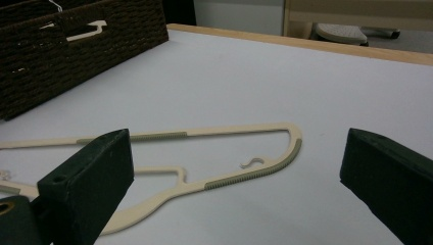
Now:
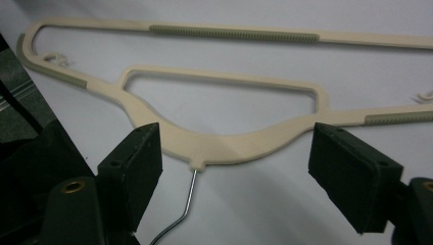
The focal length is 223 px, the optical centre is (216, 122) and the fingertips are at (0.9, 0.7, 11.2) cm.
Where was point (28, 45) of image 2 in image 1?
out of view
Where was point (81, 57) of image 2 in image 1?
[21, 171]
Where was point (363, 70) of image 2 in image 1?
[213, 151]
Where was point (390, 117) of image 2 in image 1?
[221, 182]
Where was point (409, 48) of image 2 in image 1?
[243, 132]
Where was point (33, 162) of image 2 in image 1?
out of view
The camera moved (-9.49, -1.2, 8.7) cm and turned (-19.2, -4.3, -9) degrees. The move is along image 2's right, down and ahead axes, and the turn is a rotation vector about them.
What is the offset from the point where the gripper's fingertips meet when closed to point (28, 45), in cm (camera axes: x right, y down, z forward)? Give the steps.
Match in image 1: out of view, so can't triangulate
Depth ≈ 20.4 cm
Right of the camera ≈ -17.4 cm
Down from the camera ≈ -7.1 cm
Offset = (right, down, depth) - fingertips = (-17.4, -7.1, 20.4) - (0.9, 0.7, 11.2) = (-18.3, -7.8, 9.2) cm
Between the fingers? no
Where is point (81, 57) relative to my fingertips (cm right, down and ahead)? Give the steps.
Match in image 1: (21, 171)
Lens distortion: small
Without the rotation = (21, 171) rotated by (19.2, 4.3, 9) degrees = (49, 67)
Parallax in x = 49 - 81 = -32 px
Pixels from centre = 49 - 216 = -167 px
Depth = (focal length * move right - pixels from centre * move ahead) / parallax = (223 * (-9.49) - (-167) * 8.7) / (-32) = (-2116.27 - (-1452.9)) / (-32) = -663.37 / (-32) = 20.7 cm
Right of the camera = (x - centre x) * depth / focal length = (81 - 216) * 20.7 / 223 = -12.5 cm
Down from the camera = (y - centre y) * depth / focal length = (57 - 122) * 20.7 / 223 = -6.0 cm
Offset = (right, down, depth) - fingertips = (-12.5, -6.0, 20.7) - (0.9, 0.7, 11.2) = (-13.4, -6.7, 9.5) cm
Between the fingers? no
